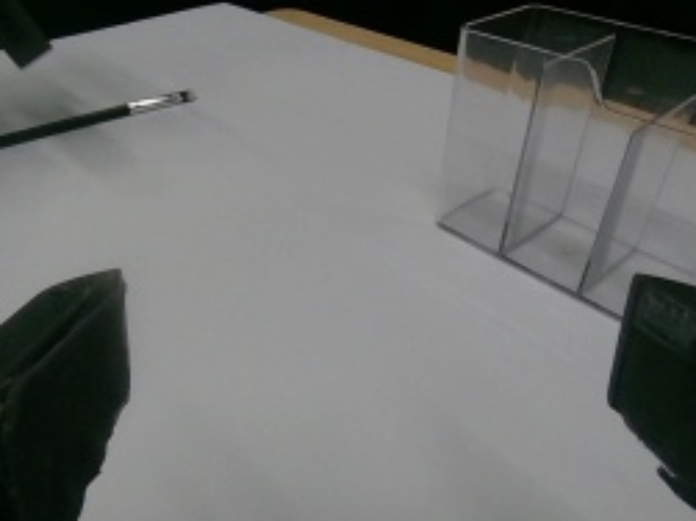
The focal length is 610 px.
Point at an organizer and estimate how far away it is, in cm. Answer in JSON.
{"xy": [630, 128], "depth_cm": 22.1}
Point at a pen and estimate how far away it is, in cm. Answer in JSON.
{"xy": [156, 103], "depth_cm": 44.6}
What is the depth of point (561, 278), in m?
0.275
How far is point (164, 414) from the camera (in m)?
0.220
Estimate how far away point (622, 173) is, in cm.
23.2
